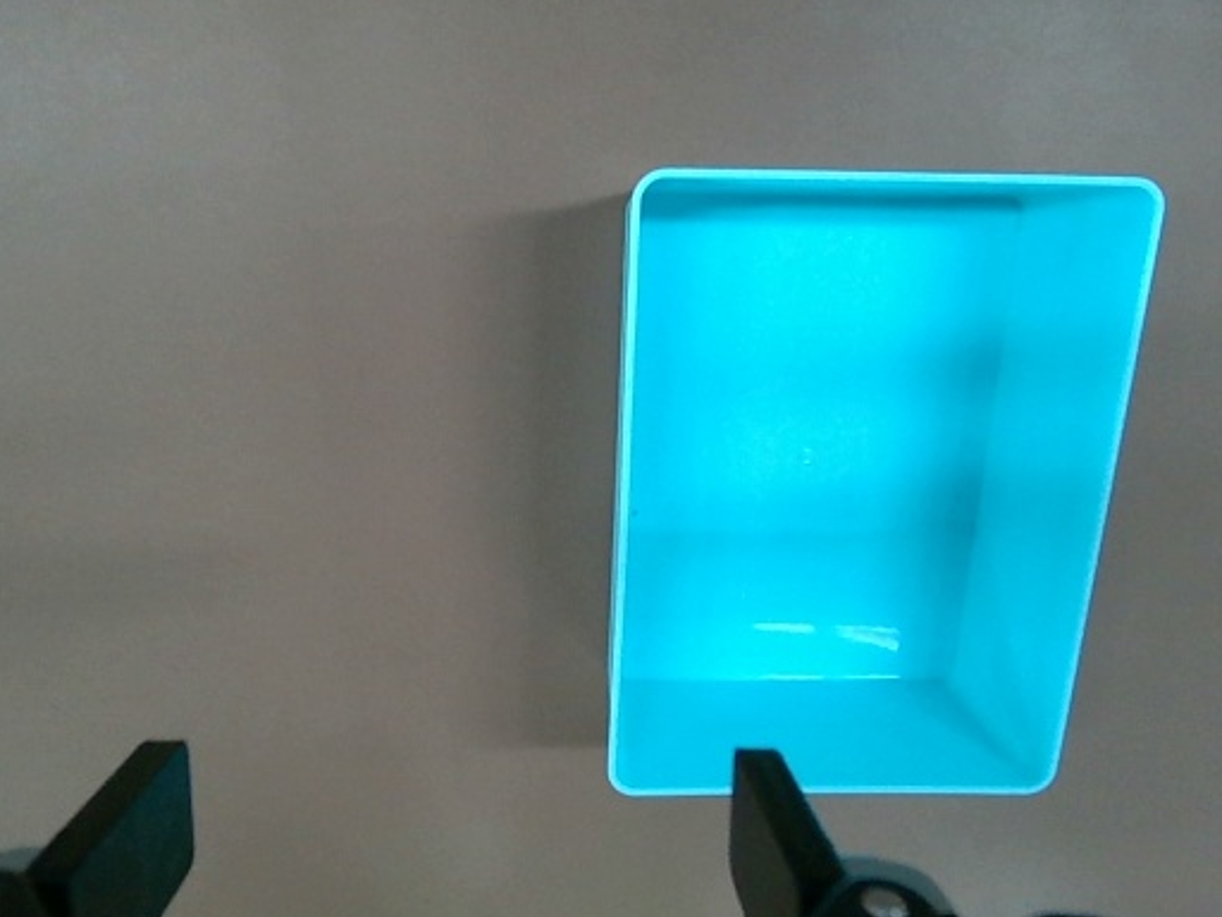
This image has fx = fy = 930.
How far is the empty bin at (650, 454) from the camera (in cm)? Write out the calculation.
Actual size ≈ 33.9 cm
Edges: (875, 794), (894, 176)
Size in pixels = √((894 − 875)² + (794 − 176)²) = 618 px
Depth = focal length × actual size / size in pixels = 930 × 33.9 / 618 = 51.0 cm
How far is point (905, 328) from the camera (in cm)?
52.2
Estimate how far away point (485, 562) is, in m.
0.56
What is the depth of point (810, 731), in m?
0.55
